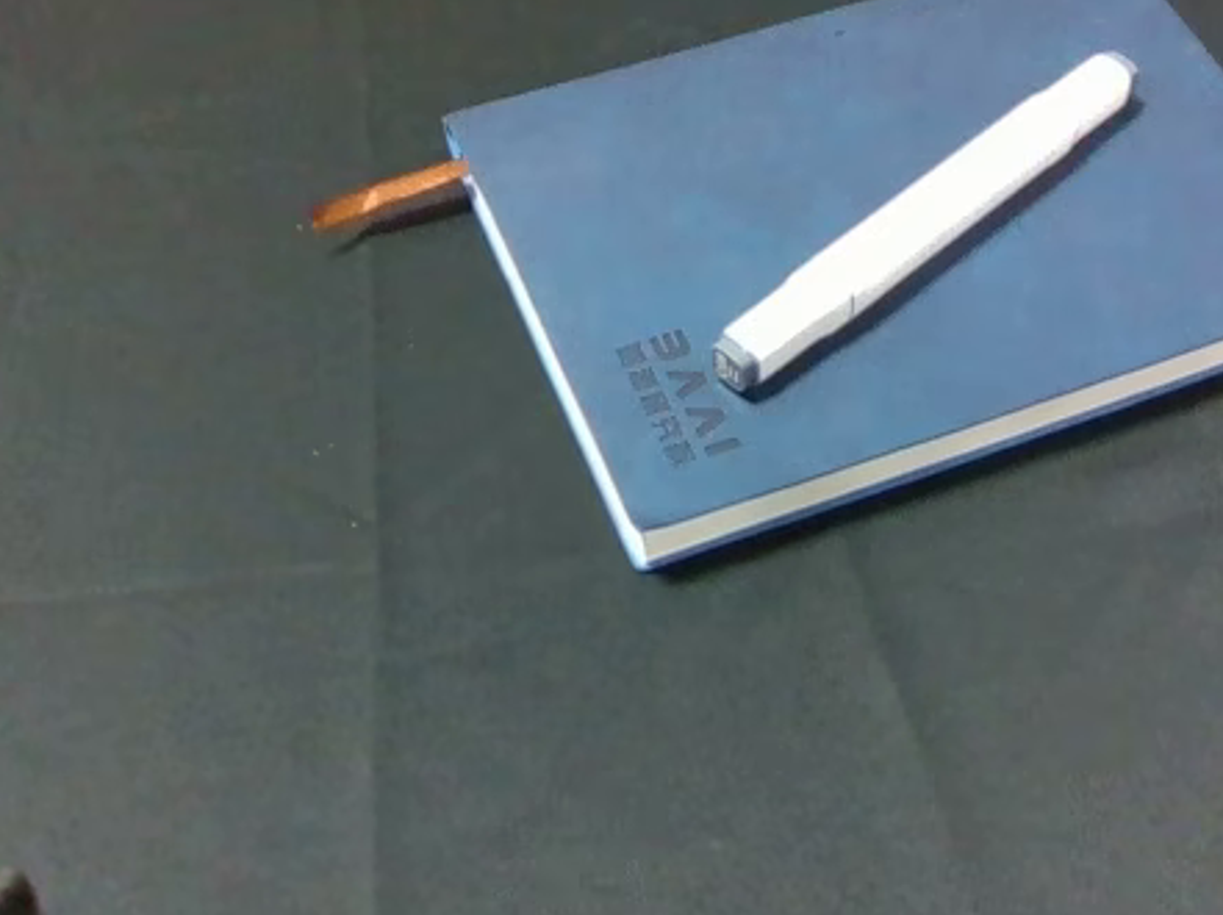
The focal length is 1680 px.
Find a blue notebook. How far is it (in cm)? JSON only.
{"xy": [647, 195], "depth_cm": 44.5}
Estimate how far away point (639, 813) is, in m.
0.365
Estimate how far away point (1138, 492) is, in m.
0.414
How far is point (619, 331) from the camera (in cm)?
41.8
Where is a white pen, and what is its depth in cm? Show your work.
Pixel: (1041, 131)
Opposite edges: (903, 191), (945, 246)
Span in pixels = √((945 − 903)² + (246 − 191)²) = 69 px
True span ≈ 1.8 cm
Depth = focal length × true span / span in pixels = 1680 × 1.8 / 69 = 43.8 cm
